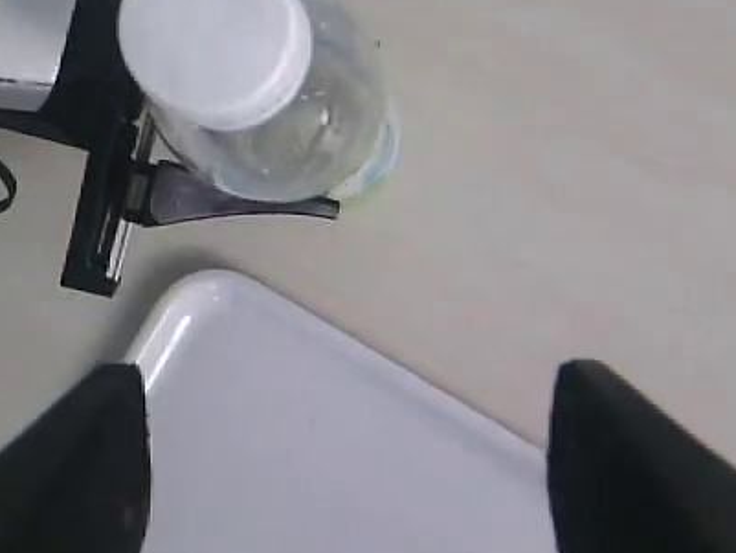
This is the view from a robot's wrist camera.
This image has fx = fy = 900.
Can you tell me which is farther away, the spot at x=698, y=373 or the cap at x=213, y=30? The spot at x=698, y=373
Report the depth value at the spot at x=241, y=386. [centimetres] Approximately 40.7 centimetres
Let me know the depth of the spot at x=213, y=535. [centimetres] Approximately 40.4 centimetres
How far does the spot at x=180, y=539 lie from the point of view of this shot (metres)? Approximately 0.406 metres
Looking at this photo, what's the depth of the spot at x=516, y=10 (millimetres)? Approximately 403 millimetres
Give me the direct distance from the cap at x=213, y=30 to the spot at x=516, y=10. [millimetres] Approximately 257 millimetres
